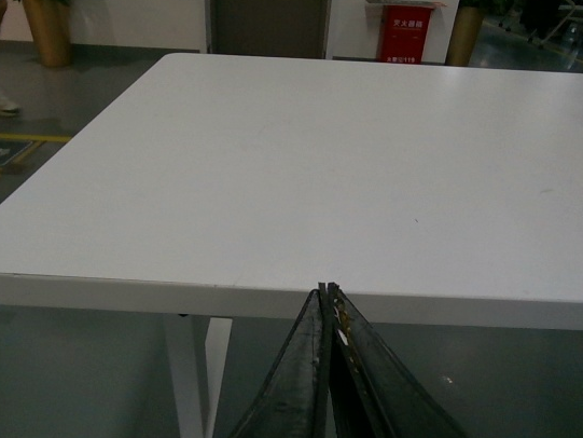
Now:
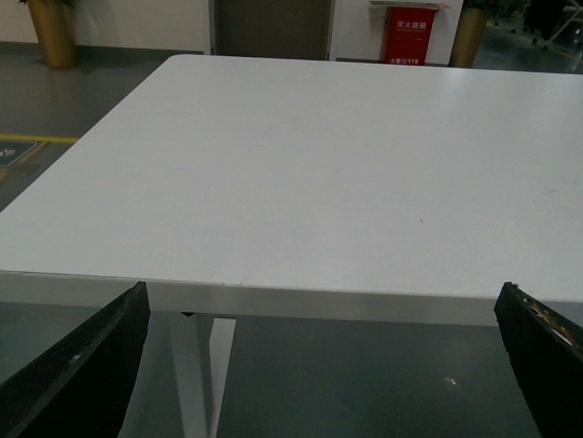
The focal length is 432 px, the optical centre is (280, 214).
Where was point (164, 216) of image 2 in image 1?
[157, 216]
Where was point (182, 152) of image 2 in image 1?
[176, 152]
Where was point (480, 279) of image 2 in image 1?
[474, 280]
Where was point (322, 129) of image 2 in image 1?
[317, 129]
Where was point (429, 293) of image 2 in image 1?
[424, 294]
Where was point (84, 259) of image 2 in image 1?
[75, 260]
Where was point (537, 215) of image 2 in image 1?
[532, 214]
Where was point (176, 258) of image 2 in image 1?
[168, 259]
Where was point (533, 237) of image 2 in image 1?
[529, 237]
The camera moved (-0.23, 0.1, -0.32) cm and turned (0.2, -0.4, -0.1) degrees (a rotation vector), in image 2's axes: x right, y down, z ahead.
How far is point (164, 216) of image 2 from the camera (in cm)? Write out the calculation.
In image 1: (157, 216)
Lens distortion: small
With the camera's turn undone = (157, 216) rotated by (-0.2, 0.4, 0.1) degrees = (160, 217)
Shift in x = 160 - 164 = -4 px, too small to triangulate
Estimated depth: about 33.1 cm
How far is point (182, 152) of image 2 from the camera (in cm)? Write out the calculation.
In image 1: (176, 152)
Lens distortion: small
With the camera's turn undone = (176, 152) rotated by (-0.2, 0.4, 0.1) degrees = (179, 153)
Shift in x = 179 - 182 = -3 px, too small to triangulate
Estimated depth: about 43.4 cm
